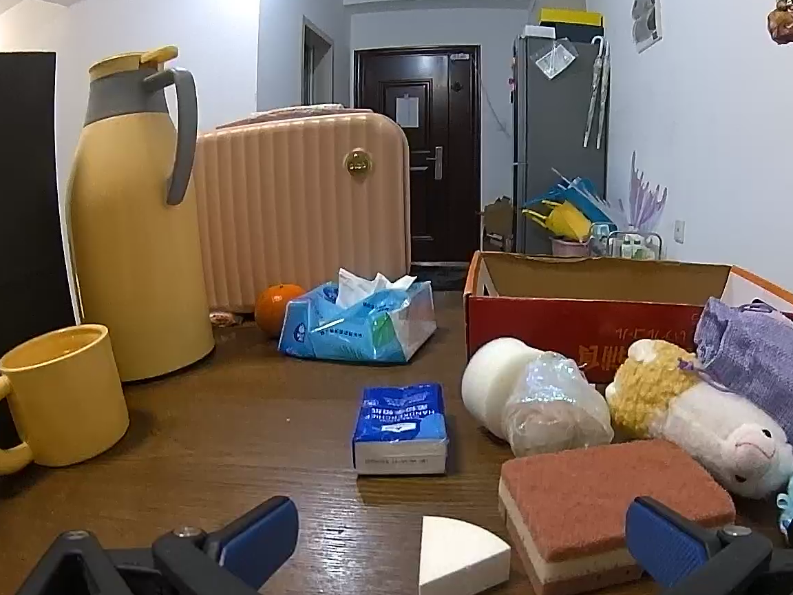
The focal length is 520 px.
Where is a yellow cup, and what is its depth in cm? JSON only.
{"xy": [58, 382], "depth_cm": 26.3}
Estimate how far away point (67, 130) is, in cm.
228.2
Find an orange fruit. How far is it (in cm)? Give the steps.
Pixel: (272, 301)
Edge pixels: (260, 329), (288, 283)
Size in pixels = sqrt((288 - 260)^2 + (329 - 283)^2) = 54 px
Physical size: about 5.6 cm
Depth = focal length * physical size / size in pixels = 520 * 5.6 / 54 = 53.9 cm
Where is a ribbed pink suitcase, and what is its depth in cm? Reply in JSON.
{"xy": [303, 195], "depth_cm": 53.0}
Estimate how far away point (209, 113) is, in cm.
233.0
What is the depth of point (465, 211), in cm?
465.4
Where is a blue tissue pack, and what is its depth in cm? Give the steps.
Pixel: (403, 425)
Edge pixels: (354, 432), (446, 427)
Size in pixels = sqrt((446 - 354)^2 + (432 - 427)^2) = 92 px
Physical size: about 5.2 cm
Depth = focal length * physical size / size in pixels = 520 * 5.2 / 92 = 29.4 cm
